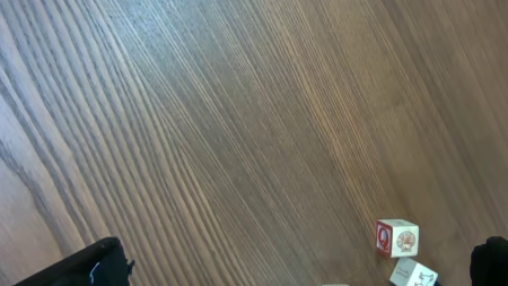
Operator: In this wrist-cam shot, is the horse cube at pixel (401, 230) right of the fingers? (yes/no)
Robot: yes
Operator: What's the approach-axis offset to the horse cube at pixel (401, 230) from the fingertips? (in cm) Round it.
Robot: ~20 centimetres
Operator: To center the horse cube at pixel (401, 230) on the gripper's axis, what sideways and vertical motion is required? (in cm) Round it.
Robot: right by 9 centimetres and down by 17 centimetres
